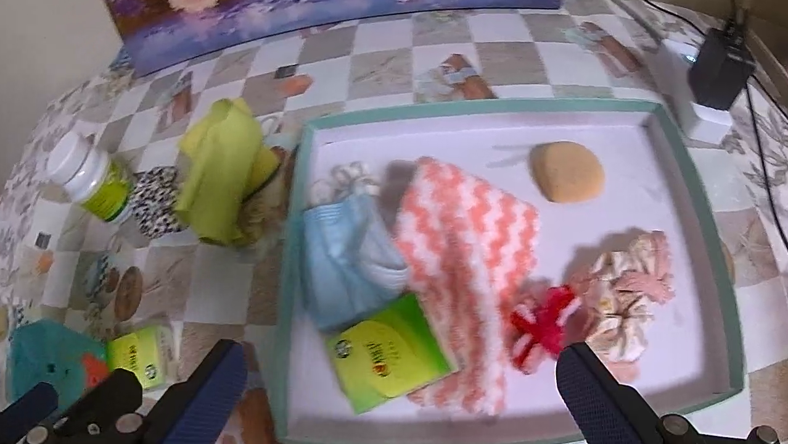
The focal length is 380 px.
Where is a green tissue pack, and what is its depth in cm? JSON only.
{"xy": [385, 359], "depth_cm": 19.4}
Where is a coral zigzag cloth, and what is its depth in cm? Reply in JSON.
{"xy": [471, 242], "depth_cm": 19.7}
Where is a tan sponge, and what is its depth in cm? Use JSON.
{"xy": [567, 172], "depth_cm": 24.3}
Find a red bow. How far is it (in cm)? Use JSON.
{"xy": [542, 329], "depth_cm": 19.6}
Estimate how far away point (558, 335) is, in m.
0.194
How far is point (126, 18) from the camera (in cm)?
36.4
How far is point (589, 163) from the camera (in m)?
0.244
